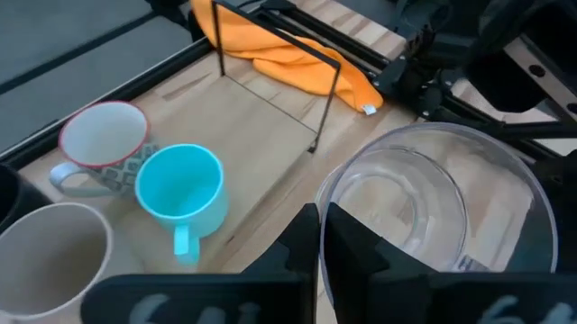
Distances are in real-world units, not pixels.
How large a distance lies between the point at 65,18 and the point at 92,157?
2.150 meters

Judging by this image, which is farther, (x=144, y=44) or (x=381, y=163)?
(x=144, y=44)

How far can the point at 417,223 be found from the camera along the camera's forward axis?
0.172 metres

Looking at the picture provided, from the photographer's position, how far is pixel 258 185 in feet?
1.310

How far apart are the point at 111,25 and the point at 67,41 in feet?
0.877

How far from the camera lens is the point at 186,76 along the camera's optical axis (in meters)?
0.553

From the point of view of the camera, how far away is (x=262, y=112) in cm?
46.5

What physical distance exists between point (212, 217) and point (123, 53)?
1.814 meters

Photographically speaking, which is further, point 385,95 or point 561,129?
point 385,95

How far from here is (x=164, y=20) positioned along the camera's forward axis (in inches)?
74.24

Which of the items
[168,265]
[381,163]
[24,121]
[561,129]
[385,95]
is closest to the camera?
[381,163]

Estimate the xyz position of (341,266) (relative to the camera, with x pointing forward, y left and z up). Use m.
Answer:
(0.077, -0.013, -0.027)

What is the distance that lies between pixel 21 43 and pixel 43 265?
2.134 m

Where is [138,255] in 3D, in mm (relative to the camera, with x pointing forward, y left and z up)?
(339, 179, -106)

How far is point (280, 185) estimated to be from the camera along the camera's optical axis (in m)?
0.452

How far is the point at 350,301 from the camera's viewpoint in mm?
71

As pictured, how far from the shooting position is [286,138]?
44.3cm
